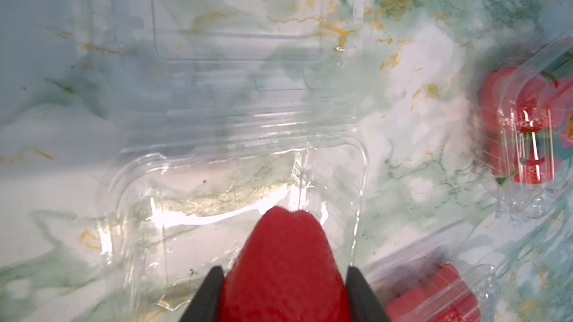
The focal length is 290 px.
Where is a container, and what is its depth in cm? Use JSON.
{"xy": [546, 95], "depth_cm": 17.5}
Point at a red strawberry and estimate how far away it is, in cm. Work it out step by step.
Location: (284, 302)
Endpoints: (222, 290), (347, 296)
Span in pixels = sqrt((347 - 222)^2 + (296 - 290)^2) = 125 px
Physical span ≈ 3.5 cm
Distance = focal length * physical span / span in pixels = 290 * 3.5 / 125 = 8.1 cm
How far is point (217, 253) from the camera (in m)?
0.152
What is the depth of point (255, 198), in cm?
15.0
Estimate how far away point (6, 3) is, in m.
0.092
